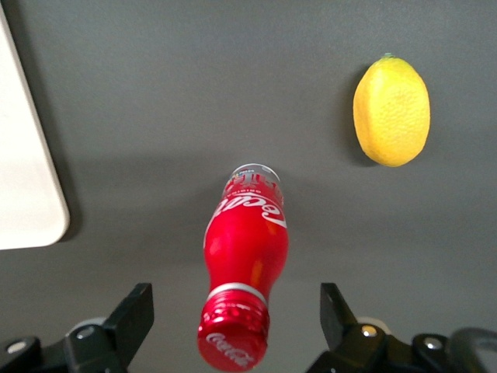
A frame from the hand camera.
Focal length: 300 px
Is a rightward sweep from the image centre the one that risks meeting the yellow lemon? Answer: Yes.
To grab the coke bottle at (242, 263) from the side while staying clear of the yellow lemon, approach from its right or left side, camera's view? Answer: Left.
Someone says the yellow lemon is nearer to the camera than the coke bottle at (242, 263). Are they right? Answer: No.
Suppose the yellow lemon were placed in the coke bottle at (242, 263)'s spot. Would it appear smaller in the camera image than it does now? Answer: No.
